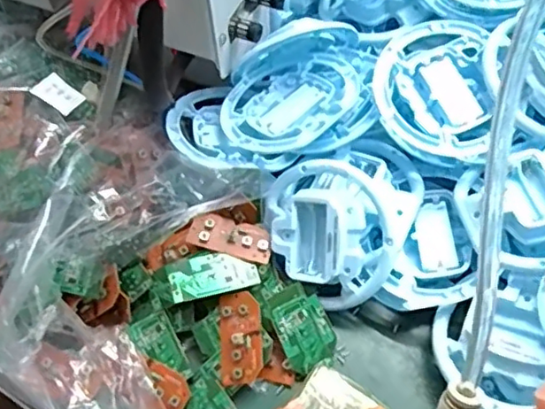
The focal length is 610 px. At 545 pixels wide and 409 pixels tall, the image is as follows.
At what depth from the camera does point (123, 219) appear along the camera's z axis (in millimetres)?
390

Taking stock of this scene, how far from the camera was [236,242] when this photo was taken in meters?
0.44

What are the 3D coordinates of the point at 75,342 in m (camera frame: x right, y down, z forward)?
(-0.132, 0.092, 0.410)

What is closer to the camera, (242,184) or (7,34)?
(242,184)

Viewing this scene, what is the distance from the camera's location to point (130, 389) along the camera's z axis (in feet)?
1.34

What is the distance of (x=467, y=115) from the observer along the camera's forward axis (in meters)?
0.44

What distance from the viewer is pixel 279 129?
456 mm

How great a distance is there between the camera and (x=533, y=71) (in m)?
0.43

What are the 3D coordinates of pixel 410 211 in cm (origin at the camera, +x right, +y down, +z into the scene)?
(9.8, 0.5, 43.6)

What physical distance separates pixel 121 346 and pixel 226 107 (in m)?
0.19

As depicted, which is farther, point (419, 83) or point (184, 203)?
point (419, 83)

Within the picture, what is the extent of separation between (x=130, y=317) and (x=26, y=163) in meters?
0.13

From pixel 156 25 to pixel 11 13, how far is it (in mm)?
288

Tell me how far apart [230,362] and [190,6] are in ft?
0.83

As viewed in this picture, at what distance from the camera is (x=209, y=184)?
41.2 cm

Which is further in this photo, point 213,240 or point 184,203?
point 213,240

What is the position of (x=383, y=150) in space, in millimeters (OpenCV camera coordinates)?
(84, -41, 463)

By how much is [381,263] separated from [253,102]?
0.16 metres

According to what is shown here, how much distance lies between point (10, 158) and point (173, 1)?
0.521 feet

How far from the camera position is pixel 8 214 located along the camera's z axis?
0.43m

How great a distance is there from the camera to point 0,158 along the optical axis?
17.07 inches
